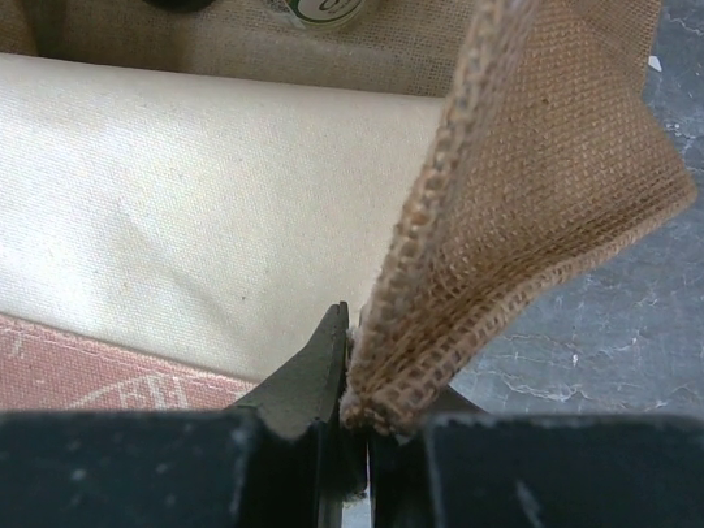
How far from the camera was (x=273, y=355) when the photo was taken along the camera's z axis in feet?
0.513

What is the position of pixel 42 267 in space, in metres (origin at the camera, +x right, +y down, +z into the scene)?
(-0.092, 0.001, 0.151)

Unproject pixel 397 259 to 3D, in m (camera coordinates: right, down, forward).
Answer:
(0.006, -0.001, 0.071)

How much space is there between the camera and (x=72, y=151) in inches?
5.81

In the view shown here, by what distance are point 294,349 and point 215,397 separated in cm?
2.8

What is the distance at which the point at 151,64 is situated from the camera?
294 mm

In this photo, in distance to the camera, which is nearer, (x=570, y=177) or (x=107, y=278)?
(x=570, y=177)

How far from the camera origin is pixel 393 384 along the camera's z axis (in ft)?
0.236

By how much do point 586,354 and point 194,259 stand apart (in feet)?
0.746

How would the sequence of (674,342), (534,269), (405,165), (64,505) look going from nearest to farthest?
1. (64,505)
2. (534,269)
3. (405,165)
4. (674,342)

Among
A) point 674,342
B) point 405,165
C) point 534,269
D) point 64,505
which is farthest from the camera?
point 674,342

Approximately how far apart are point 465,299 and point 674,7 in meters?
0.257

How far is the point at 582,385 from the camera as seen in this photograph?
0.285 m

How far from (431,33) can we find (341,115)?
0.147 metres

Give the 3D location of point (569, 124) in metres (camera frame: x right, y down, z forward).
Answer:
(0.046, -0.029, 0.105)

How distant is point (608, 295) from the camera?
275 mm

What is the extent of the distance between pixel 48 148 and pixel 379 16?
0.187m

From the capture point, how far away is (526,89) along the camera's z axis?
0.101 meters

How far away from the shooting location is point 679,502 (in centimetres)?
3.1

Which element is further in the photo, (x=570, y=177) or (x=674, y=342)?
(x=674, y=342)

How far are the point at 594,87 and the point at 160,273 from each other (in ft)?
0.409

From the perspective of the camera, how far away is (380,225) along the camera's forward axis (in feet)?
0.499

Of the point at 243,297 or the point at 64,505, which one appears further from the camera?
the point at 243,297
